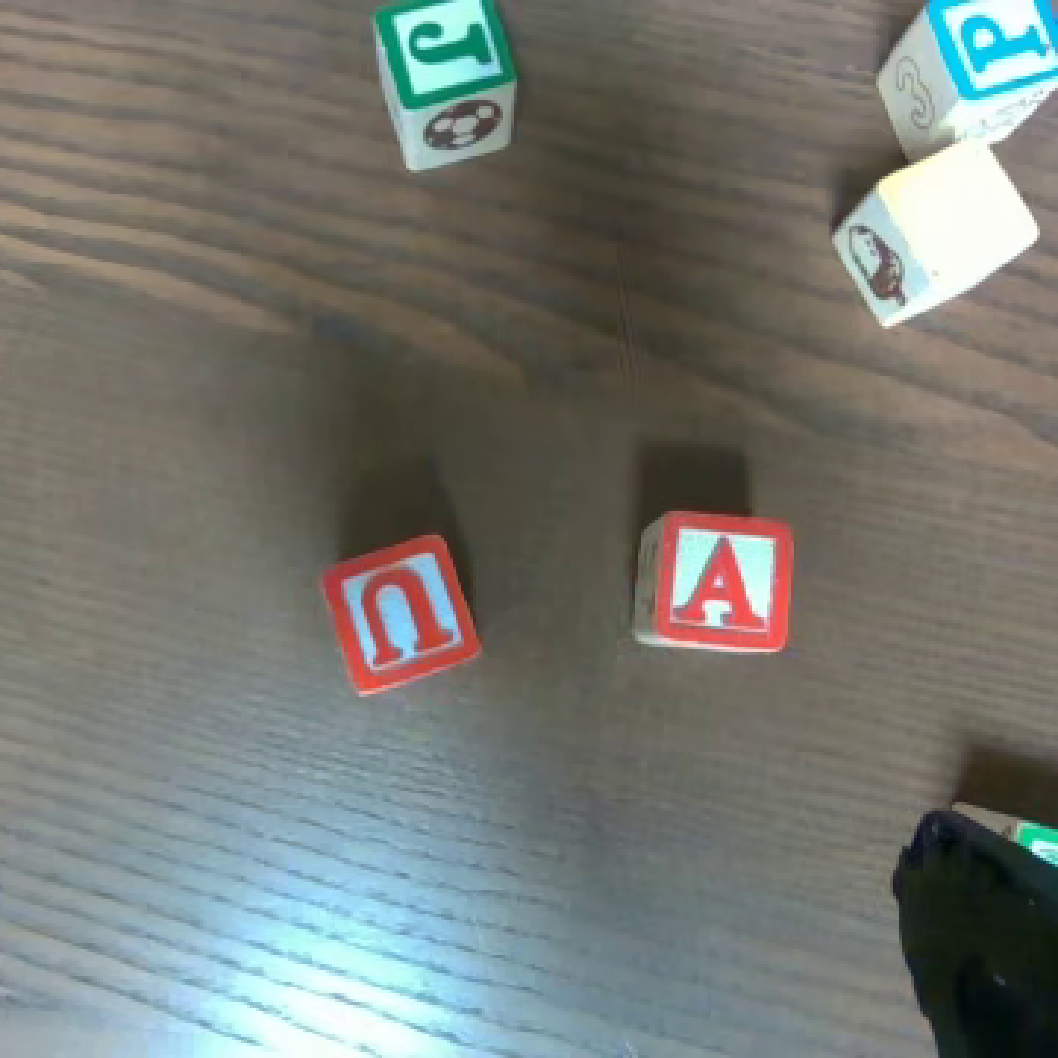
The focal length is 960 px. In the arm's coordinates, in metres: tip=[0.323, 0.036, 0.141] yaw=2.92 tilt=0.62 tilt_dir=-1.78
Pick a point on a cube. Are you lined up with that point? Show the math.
Cube: pixel (445, 60)
Spot straight below the gripper: (434, 760)
Offset right in the image ≈ 0.001 m
Offset up in the image ≈ 0.171 m
Image right, in the arm's axes = (cos(yaw), sin(yaw)) = (cos(2.92), sin(2.92)) = (-0.976, 0.220)
Image up, in the arm's axes = (-sin(yaw), cos(yaw)) = (-0.220, -0.976)
Move = offset right * image right + offset up * image up = 0.001 * (-0.976, 0.220) + 0.171 * (-0.220, -0.976) = (-0.039, -0.167) m
New position = tip + move = (0.323, 0.036) + (-0.039, -0.167) = (0.284, -0.131) m
Distance to move = sqrt((-0.039)^2 + (-0.167)^2) = 0.171 m
Lined up (within 0.02 m)? 0.171 >= 0.02, so no
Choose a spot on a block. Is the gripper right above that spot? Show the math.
Block: pixel (392, 589)
Spot straight below the gripper: (434, 760)
Offset right in the image ≈ -0.010 m
Offset up in the image ≈ 0.041 m
Image right, in the arm's axes = (cos(yaw), sin(yaw)) = (cos(2.92), sin(2.92)) = (-0.976, 0.220)
Image up, in the arm's axes = (-sin(yaw), cos(yaw)) = (-0.220, -0.976)
Move = offset right * image right + offset up * image up = -0.010 * (-0.976, 0.220) + 0.041 * (-0.220, -0.976) = (0.001, -0.042) m
New position = tip + move = (0.323, 0.036) + (0.001, -0.042) = (0.324, -0.006) m
Distance to move = sqrt(0.001^2 + (-0.042)^2) = 0.042 m
Lined up (within 0.02 m)? 0.042 >= 0.02, so no
